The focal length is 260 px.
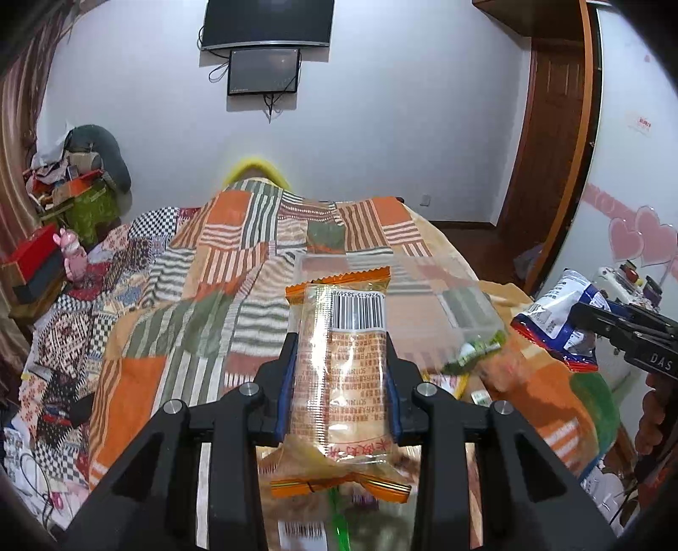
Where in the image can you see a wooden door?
(546, 140)

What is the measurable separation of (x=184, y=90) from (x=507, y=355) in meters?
1.777

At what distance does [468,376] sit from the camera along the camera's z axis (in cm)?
25.4

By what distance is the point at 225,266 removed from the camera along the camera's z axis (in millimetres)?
593

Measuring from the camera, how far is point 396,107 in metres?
1.429

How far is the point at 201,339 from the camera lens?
311 millimetres

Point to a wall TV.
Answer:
(266, 23)

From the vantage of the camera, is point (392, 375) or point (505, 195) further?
point (505, 195)

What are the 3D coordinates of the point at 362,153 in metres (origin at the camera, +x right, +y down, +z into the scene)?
(0.150, -0.794, 1.579)

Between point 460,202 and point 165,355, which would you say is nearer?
point 165,355

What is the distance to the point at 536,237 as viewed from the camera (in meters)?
1.684

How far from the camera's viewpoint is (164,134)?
3.719ft

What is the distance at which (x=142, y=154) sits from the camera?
114.0cm

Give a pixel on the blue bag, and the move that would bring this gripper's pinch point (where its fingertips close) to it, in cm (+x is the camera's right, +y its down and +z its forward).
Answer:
(555, 313), offset (16.5, -0.5, 1.6)

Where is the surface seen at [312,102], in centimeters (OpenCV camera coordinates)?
(-16.2, -101.9, 130.3)

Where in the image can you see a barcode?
(358, 312)

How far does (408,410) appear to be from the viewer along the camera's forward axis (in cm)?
7.0

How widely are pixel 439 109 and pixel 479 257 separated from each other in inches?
45.36

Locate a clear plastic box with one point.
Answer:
[393, 292]

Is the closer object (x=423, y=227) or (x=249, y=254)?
(x=249, y=254)

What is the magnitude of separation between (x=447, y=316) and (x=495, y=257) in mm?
1829

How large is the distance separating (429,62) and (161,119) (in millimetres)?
1756
